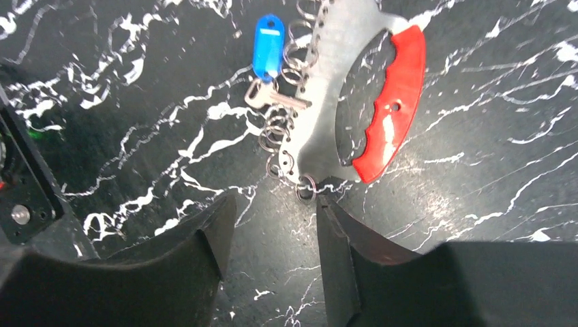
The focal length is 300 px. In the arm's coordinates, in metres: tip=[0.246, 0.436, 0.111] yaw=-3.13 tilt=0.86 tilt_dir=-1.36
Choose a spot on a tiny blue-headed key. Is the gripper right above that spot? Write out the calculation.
Tiny blue-headed key: pixel (270, 32)
Going straight down, the gripper lands at: (303, 184)
Gap right in the image: about -0.024 m
Gap up in the image: about 0.117 m
Image right, in the arm's axes = (cos(yaw), sin(yaw)) = (cos(-3.13), sin(-3.13)) = (-1.000, -0.012)
Image up, in the arm's axes = (-sin(yaw), cos(yaw)) = (0.012, -1.000)
Move = gap right * image right + gap up * image up = -0.024 * (-1.000, -0.012) + 0.117 * (0.012, -1.000) = (0.025, -0.117) m
Target = tip + move = (0.246, 0.436) + (0.025, -0.117) = (0.271, 0.319) m
Length of the move = sqrt(0.025^2 + (-0.117)^2) = 0.120 m
Lined up (within 0.02 m)? 0.120 >= 0.02, so no
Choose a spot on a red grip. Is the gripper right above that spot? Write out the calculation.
Red grip: pixel (386, 132)
Going straight down, the gripper lands at: (303, 184)
Gap right in the image: about 0.062 m
Gap up in the image: about 0.039 m
Image right, in the arm's axes = (cos(yaw), sin(yaw)) = (cos(-3.13), sin(-3.13)) = (-1.000, -0.012)
Image up, in the arm's axes = (-sin(yaw), cos(yaw)) = (0.012, -1.000)
Move = gap right * image right + gap up * image up = 0.062 * (-1.000, -0.012) + 0.039 * (0.012, -1.000) = (-0.062, -0.040) m
Target = tip + move = (0.246, 0.436) + (-0.062, -0.040) = (0.184, 0.396) m
Length of the move = sqrt((-0.062)^2 + (-0.040)^2) = 0.074 m
Lined up (within 0.02 m)? 0.074 >= 0.02, so no
